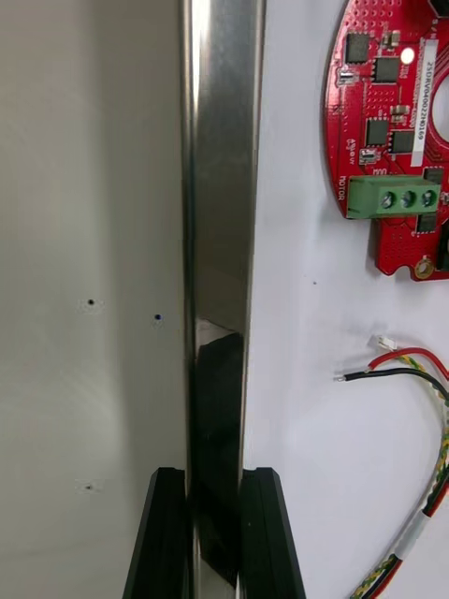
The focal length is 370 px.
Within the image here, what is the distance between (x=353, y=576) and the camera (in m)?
0.214

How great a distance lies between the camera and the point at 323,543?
198 mm

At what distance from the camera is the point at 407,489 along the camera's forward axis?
0.201 metres

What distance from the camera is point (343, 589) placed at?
8.50 inches

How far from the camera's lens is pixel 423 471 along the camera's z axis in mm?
200
